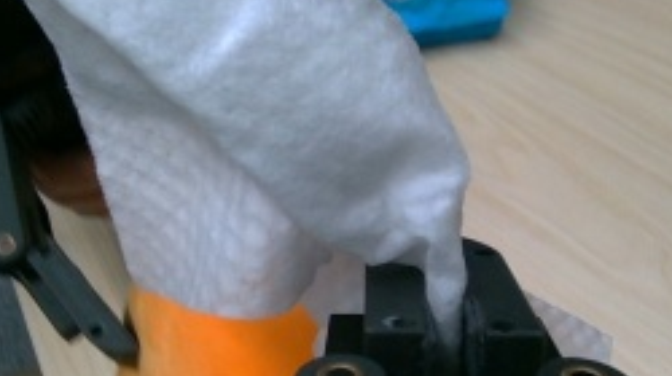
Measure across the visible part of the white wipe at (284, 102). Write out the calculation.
Actual size ≈ 5.8 cm
Opposite edges: (102, 187), (415, 43)
Size in pixels = √((415 - 102)² + (187 - 43)²) = 345 px
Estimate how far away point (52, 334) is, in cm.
28.2
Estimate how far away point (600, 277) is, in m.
0.251
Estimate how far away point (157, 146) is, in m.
0.092
